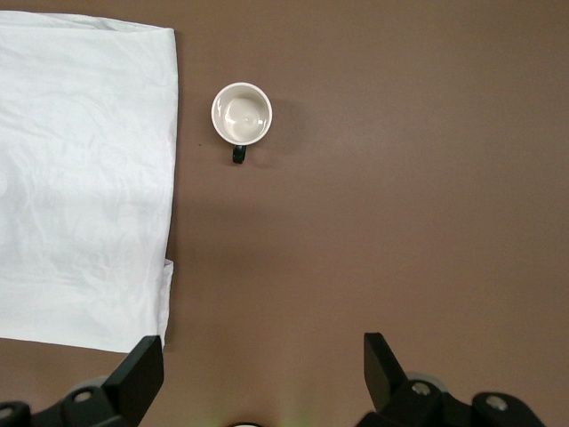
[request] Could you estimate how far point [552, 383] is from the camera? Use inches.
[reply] 26.8 in
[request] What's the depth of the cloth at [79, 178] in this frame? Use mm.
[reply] 632 mm
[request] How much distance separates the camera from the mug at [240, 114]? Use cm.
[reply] 61.7 cm
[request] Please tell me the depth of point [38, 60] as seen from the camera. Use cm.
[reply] 61.0 cm
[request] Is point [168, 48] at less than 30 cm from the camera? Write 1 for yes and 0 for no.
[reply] 0
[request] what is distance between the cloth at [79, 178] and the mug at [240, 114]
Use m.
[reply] 0.322 m
